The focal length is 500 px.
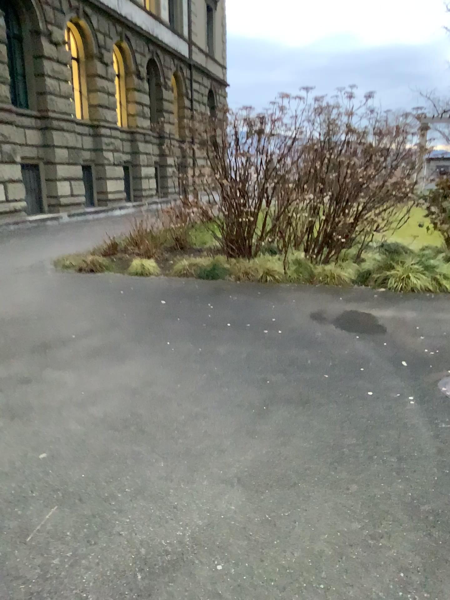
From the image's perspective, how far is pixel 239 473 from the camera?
102 inches

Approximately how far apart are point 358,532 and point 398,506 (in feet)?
0.96

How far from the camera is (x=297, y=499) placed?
240 centimetres

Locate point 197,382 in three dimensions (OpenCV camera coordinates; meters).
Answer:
(-0.21, 0.67, 3.75)

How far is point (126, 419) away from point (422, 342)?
2.88 m

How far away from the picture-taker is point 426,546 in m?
2.11

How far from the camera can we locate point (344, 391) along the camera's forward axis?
363 cm

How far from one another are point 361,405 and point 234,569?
173 centimetres

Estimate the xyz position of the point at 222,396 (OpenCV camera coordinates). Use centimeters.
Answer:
(-1, 73, 353)

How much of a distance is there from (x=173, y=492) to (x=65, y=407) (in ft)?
3.81

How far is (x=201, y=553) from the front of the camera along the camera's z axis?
2.04 m

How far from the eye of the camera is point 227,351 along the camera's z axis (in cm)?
437

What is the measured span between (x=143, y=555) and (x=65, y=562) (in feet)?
0.99

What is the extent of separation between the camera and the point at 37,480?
2494mm

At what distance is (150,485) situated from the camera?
8.14ft

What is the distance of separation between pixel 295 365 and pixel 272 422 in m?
1.00

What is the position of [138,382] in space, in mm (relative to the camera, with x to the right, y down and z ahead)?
(-639, 661, 3701)

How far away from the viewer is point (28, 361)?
13.3ft
